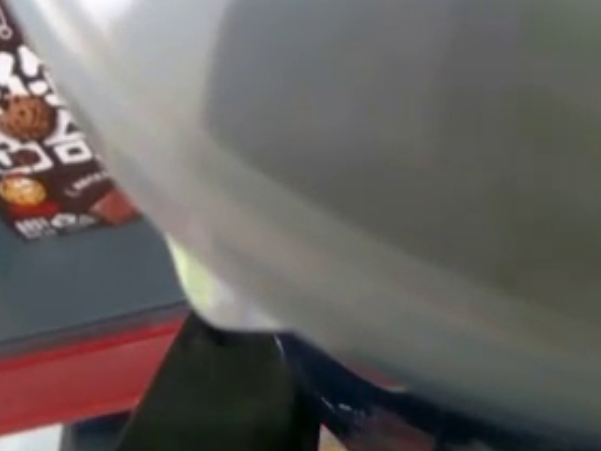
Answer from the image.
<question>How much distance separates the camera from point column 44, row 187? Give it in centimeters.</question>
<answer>35.6 cm.</answer>
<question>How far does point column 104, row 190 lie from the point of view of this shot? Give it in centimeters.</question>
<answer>35.9 cm.</answer>
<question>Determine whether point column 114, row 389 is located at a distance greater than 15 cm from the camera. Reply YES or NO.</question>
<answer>YES.</answer>
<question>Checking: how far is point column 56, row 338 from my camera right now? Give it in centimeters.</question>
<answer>35.4 cm.</answer>
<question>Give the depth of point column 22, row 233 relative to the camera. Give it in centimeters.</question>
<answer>38.3 cm.</answer>
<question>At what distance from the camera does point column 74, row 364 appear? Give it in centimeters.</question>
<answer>35.5 cm.</answer>
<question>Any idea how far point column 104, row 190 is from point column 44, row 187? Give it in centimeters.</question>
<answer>2.6 cm.</answer>
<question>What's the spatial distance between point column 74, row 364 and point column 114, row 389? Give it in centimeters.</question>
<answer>2.4 cm.</answer>
